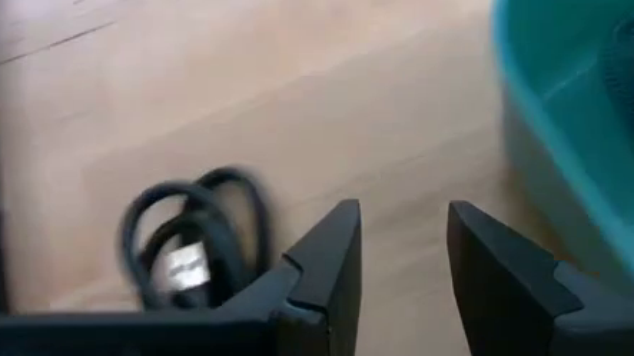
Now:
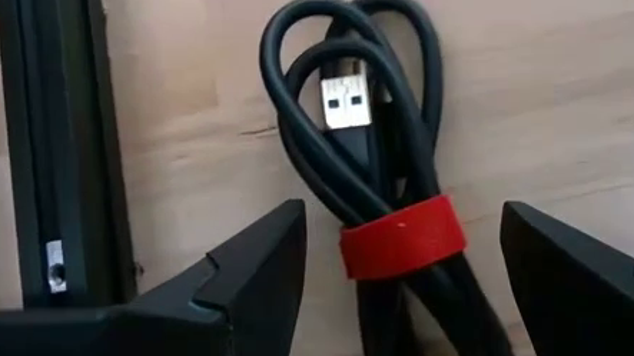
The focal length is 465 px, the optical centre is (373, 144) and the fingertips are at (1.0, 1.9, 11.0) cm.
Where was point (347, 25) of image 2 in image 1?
[195, 202]
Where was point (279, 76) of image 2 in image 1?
[136, 252]
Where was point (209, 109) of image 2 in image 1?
[86, 284]
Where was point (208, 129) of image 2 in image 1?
[86, 301]
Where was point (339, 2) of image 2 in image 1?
[187, 184]
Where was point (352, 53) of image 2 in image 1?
[195, 225]
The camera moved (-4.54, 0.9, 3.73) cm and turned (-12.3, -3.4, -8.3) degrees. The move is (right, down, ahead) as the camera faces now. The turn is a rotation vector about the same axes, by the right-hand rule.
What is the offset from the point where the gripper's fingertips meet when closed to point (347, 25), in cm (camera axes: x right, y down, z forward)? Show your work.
Match in image 1: (195, 202)
Lens distortion: small
With the camera's turn undone = (195, 202) rotated by (12.3, 3.4, 8.3) degrees = (226, 78)
Parallax in x = 226 - 347 = -121 px
Pixels from centre = 226 - 373 = -147 px
Depth = (focal length * move right - pixels from centre * move ahead) / parallax = (465 * (-4.54) - (-147) * 3.73) / (-121) = (-2111.1 - (-548.31)) / (-121) = -1562.79 / (-121) = 12.9 cm
Right of the camera = (x - centre x) * depth / focal length = (347 - 373) * 12.9 / 465 = -0.7 cm
Down from the camera = (y - centre y) * depth / focal length = (25 - 144) * 12.9 / 465 = -3.3 cm
From the fingertips = (right, down, depth) - fingertips = (-0.7, -3.3, 12.9) - (1.0, 1.9, 11.0) = (-1.7, -5.2, 1.9) cm
Would closing now pinch that exact spot? no
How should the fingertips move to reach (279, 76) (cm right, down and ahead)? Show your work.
Match in image 1: (136, 252)
Lens distortion: small
With the camera's turn undone = (136, 252) rotated by (12.3, 3.4, 8.3) degrees = (168, 118)
Parallax in x = 168 - 279 = -111 px
Pixels from centre = 168 - 373 = -205 px
Depth = (focal length * move right - pixels from centre * move ahead) / parallax = (465 * (-4.54) - (-205) * 3.73) / (-111) = (-2111.1 - (-764.65)) / (-111) = -1346.45 / (-111) = 12.1 cm
Right of the camera = (x - centre x) * depth / focal length = (279 - 373) * 12.1 / 465 = -2.4 cm
Down from the camera = (y - centre y) * depth / focal length = (76 - 144) * 12.1 / 465 = -1.8 cm
From the fingertips = (right, down, depth) - fingertips = (-2.4, -1.8, 12.1) - (1.0, 1.9, 11.0) = (-3.4, -3.7, 1.1) cm
Would closing now pinch that exact spot? no
